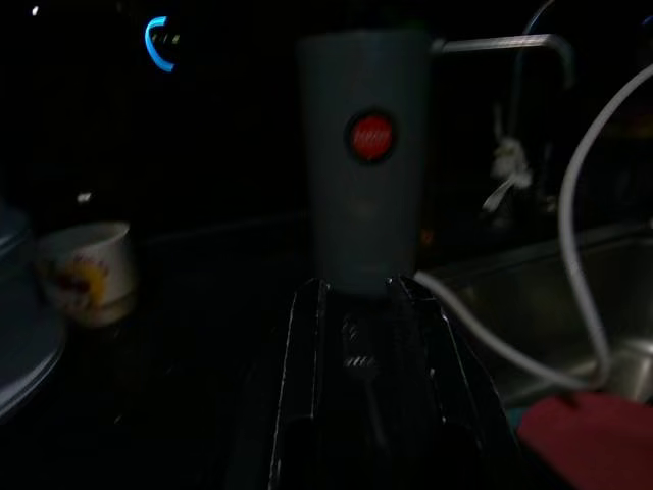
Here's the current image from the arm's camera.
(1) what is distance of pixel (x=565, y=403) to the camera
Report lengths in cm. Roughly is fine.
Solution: 48 centimeters.
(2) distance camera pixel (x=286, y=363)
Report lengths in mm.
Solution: 71 millimeters.
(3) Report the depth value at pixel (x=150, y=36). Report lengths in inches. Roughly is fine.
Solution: 16 inches.
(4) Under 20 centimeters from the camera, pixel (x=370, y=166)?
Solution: Nope.
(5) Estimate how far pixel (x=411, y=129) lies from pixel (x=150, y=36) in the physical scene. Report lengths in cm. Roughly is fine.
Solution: 28 centimeters.
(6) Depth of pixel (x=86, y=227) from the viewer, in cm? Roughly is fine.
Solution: 42 centimeters.
